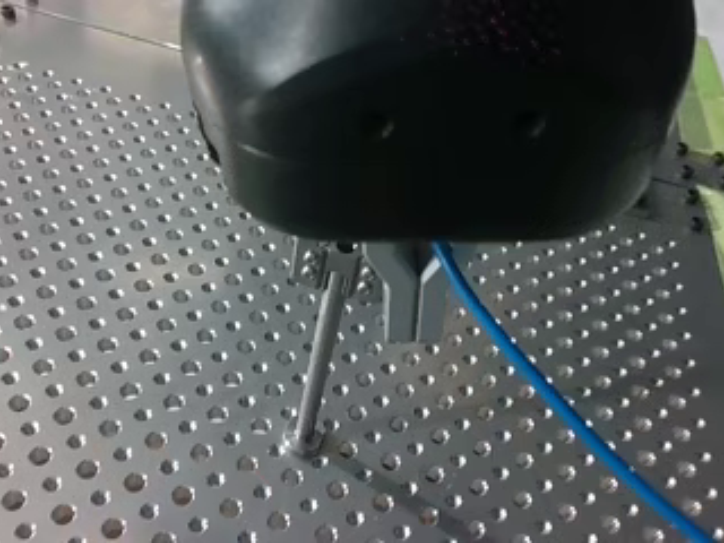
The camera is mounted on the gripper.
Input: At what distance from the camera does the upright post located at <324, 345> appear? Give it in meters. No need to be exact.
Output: 0.25 m
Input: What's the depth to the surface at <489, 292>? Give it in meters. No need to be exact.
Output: 0.39 m
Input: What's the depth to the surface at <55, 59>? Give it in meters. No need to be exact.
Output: 0.47 m
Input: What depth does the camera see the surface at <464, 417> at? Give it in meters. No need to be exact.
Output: 0.33 m
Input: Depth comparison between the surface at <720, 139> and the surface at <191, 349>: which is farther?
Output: the surface at <720, 139>
